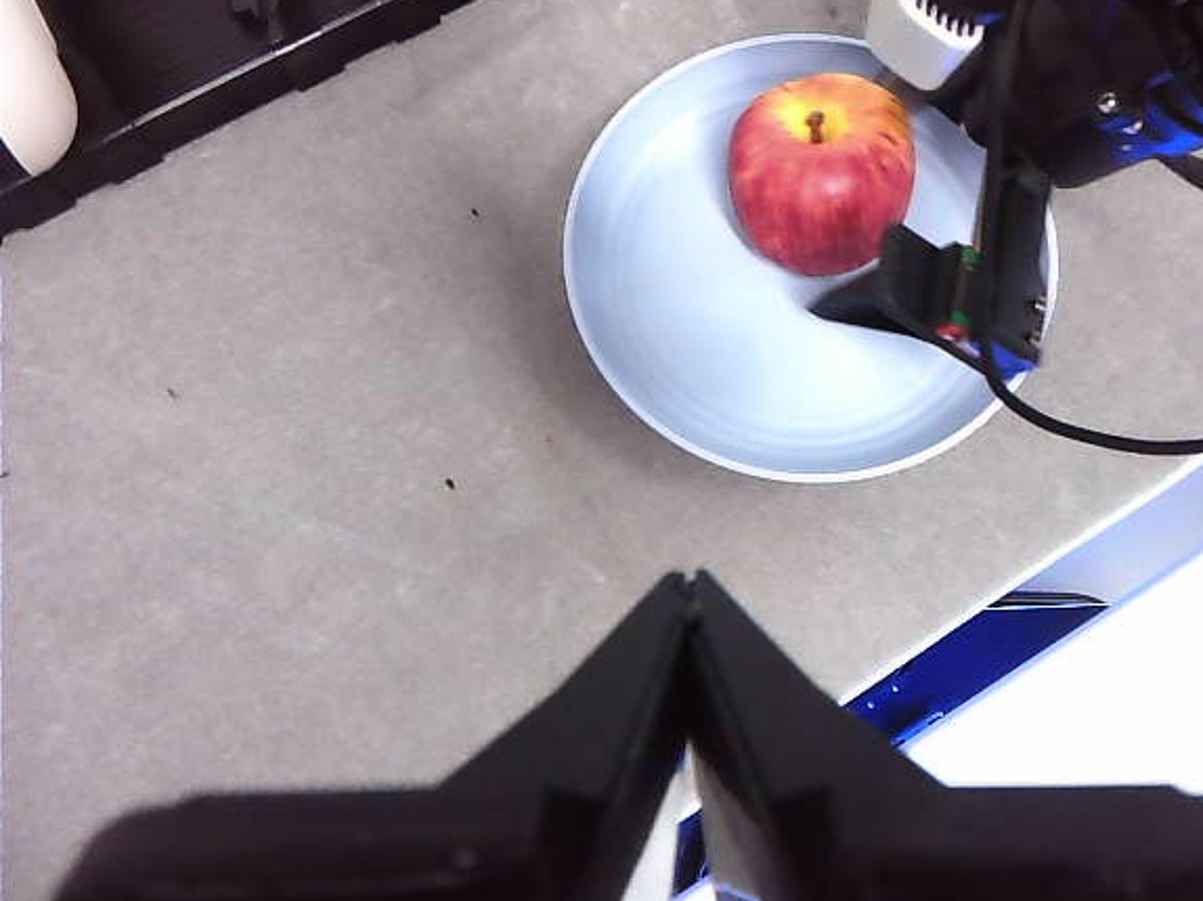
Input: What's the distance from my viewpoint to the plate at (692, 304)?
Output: 39.7 cm
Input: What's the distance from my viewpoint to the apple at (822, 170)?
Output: 37.2 cm
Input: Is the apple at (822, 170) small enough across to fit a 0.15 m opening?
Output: Yes
